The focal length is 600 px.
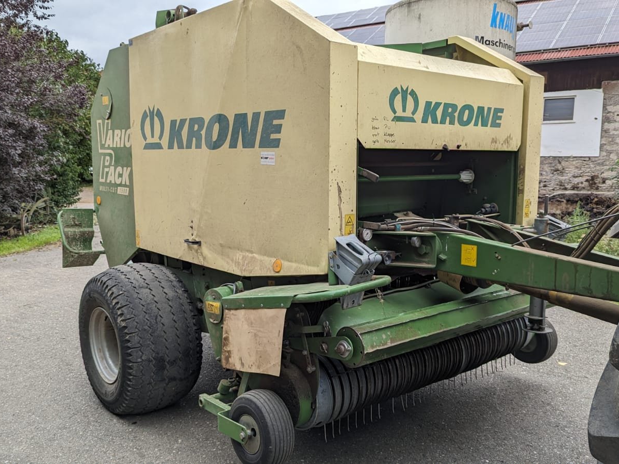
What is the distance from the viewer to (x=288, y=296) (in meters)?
2.61

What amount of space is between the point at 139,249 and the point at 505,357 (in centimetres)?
282

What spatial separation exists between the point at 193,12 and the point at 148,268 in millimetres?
1603

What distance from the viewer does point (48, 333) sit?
5441mm

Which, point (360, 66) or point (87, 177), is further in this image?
point (87, 177)

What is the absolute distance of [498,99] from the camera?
11.6 feet

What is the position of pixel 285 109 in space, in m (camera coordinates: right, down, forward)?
(-0.12, -0.60, 2.92)

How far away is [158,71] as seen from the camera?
12.3 ft

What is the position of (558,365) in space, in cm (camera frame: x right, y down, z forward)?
(188, 101, 453)

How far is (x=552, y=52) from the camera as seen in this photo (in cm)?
1188

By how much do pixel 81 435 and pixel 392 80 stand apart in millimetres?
2680

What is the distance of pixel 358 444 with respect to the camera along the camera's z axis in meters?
3.35

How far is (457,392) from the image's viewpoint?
4.06m

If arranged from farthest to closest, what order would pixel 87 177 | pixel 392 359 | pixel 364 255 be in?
pixel 87 177, pixel 392 359, pixel 364 255

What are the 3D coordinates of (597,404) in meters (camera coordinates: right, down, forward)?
(0.84, 0.51, 1.76)

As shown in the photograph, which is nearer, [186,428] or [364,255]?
[364,255]

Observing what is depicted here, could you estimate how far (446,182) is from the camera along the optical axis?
4.08 metres

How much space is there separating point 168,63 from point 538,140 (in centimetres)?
237

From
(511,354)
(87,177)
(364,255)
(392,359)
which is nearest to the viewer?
(364,255)

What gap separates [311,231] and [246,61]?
0.96m

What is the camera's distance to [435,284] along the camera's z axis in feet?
11.5

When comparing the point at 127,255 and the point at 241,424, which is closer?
the point at 241,424

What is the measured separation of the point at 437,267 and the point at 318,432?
4.28ft
